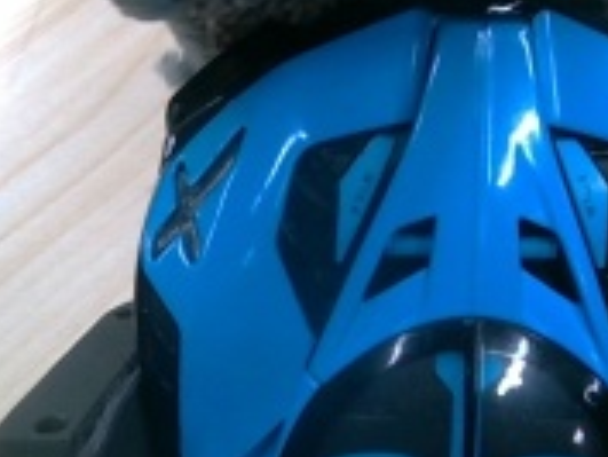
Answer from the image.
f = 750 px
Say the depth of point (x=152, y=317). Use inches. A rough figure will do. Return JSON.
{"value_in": 3}
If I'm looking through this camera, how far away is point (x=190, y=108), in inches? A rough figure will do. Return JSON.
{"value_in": 3}
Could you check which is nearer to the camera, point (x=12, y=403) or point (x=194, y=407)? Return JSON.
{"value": "point (x=194, y=407)"}
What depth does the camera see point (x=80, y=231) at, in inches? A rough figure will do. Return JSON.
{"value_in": 8}
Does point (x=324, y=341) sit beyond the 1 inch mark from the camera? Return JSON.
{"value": true}
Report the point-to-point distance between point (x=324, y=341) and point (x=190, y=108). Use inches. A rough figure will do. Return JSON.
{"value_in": 1}
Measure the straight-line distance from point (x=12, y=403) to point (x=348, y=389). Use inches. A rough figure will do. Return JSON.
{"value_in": 6}
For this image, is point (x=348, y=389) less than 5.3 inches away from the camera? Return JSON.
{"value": true}
